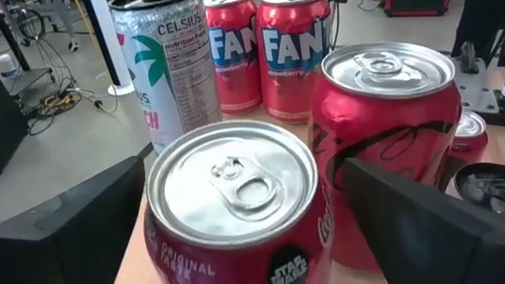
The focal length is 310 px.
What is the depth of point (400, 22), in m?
2.916
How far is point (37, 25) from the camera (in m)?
3.441
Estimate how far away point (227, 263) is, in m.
0.079
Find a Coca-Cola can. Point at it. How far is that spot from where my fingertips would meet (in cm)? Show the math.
Where the fingertips would meet: pixel (244, 170), depth ≈ 11.0 cm
Coca-Cola can: pixel (233, 208), depth ≈ 8.7 cm
Forward = object depth - fingertip depth = 8.7 - 11.0 = -2.3 cm
Right of the fingertips ≈ -0.5 cm
Down from the fingertips ≈ 0.7 cm
Straight-line distance = √(forward² + right² + down²) = √((-2.3)² + (-0.5)² + 0.7²) = 2.5 cm
